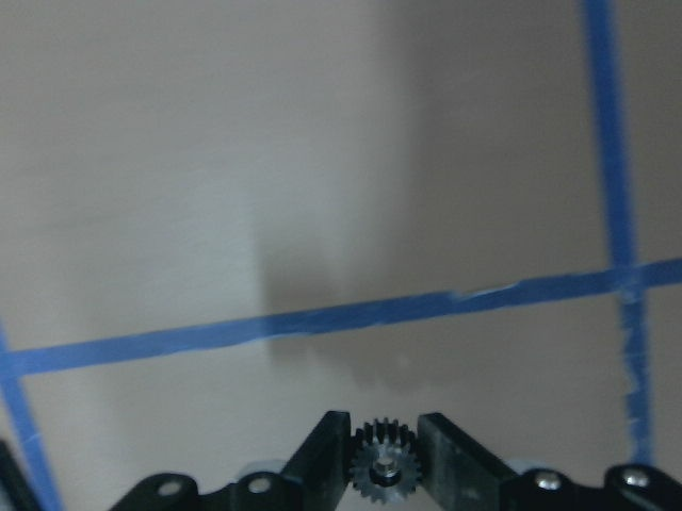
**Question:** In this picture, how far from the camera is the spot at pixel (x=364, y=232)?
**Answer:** I'd estimate 17.9 cm.

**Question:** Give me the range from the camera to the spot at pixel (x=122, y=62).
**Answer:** It's about 16.8 cm away.

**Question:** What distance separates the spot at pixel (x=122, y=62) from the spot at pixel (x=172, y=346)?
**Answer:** About 10.3 cm.

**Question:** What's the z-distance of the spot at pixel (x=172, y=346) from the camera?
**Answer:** 18.8 cm or so.

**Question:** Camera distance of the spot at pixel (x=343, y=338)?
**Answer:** Looks like 18.7 cm.

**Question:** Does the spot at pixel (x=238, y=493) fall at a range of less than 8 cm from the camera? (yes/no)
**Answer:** No

